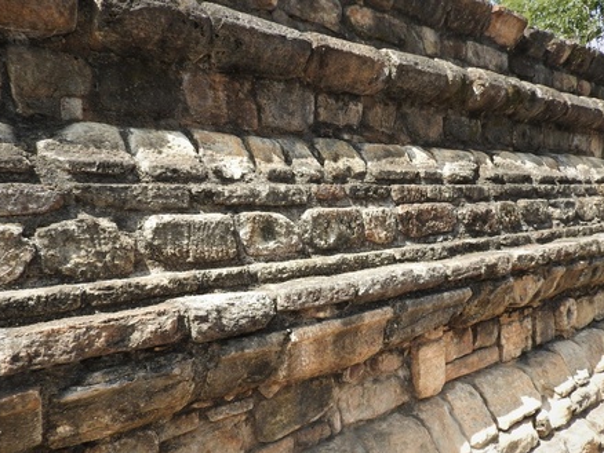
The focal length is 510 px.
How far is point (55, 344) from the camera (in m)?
1.147
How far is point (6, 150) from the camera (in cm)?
125.3
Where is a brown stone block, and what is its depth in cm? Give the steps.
Position in the image: (119, 401)
Edge pixels: (47, 433), (192, 373)
Apparent span = √((192 − 47)² + (433 − 373)²) = 157 px
Actual span ≈ 38.0 cm
Distance from the camera = focal length × actual span ÷ apparent span = 510 × 38.0 ÷ 157 = 123.4 cm
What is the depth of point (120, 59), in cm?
150.8
